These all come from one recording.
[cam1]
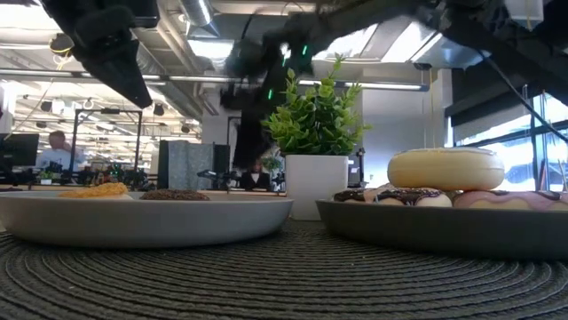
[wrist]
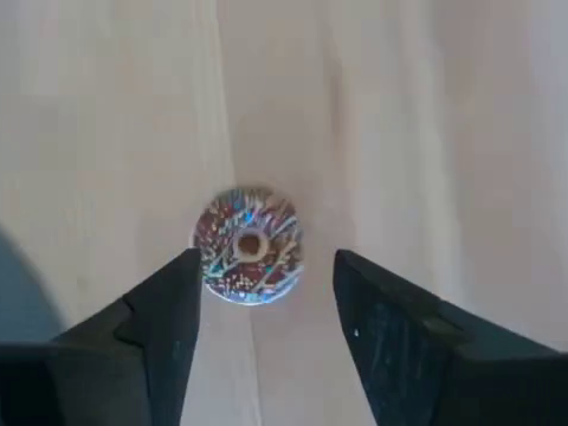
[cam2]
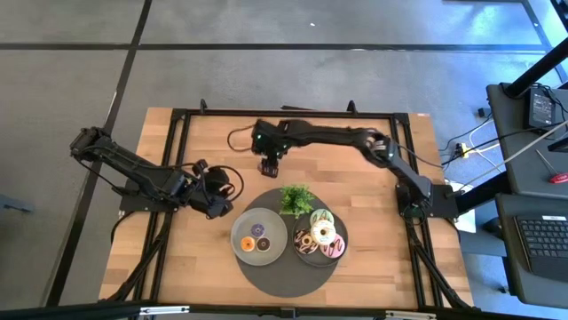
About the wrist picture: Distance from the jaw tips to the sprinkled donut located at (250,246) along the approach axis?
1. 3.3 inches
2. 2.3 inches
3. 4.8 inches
2

